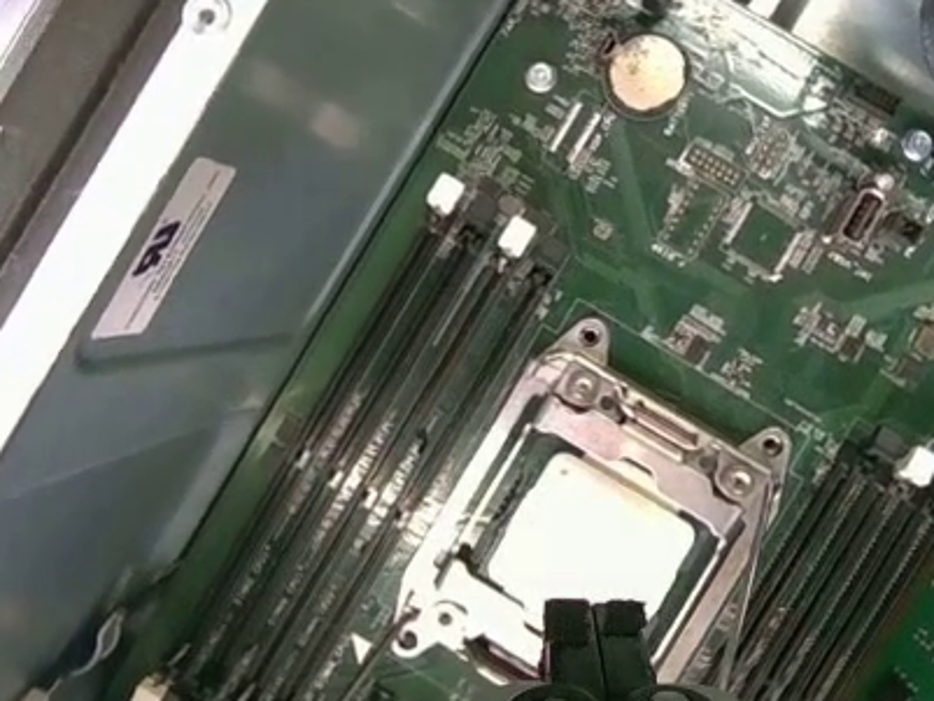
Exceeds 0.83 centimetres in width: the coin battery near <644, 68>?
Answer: yep
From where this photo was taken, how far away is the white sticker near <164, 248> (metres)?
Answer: 0.136 metres
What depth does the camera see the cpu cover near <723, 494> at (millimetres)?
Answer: 237 millimetres
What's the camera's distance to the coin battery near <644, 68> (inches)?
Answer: 9.4 inches
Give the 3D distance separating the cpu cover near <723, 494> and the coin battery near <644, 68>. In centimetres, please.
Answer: 11.2 centimetres
